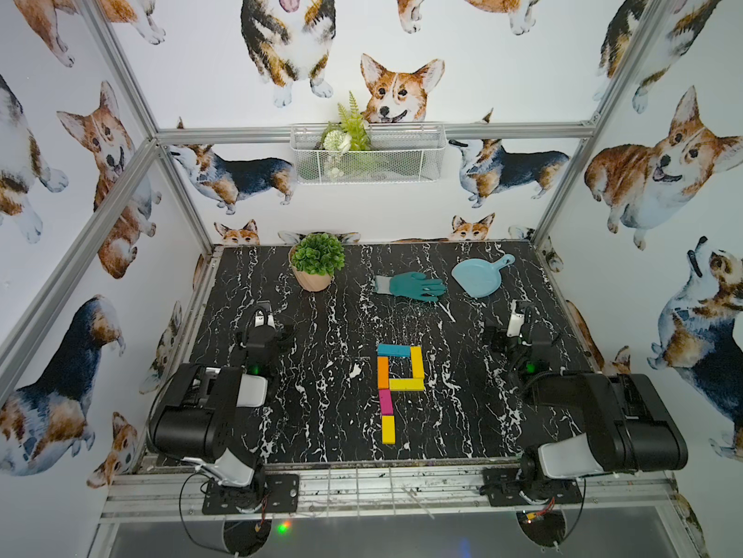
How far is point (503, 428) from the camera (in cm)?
84.3
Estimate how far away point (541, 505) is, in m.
0.735
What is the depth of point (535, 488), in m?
0.694
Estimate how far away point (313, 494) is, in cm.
76.3
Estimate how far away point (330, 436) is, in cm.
82.9
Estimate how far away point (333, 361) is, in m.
0.956
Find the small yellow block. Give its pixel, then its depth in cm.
(387, 421), 84.1 cm
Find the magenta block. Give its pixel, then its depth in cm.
(386, 398), 87.6 cm
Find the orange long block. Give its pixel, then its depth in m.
(383, 362), 0.950 m
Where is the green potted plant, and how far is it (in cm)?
(314, 262), 97.5 cm
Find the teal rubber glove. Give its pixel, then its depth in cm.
(422, 287), 110.3 cm
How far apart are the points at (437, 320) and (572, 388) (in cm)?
48.8
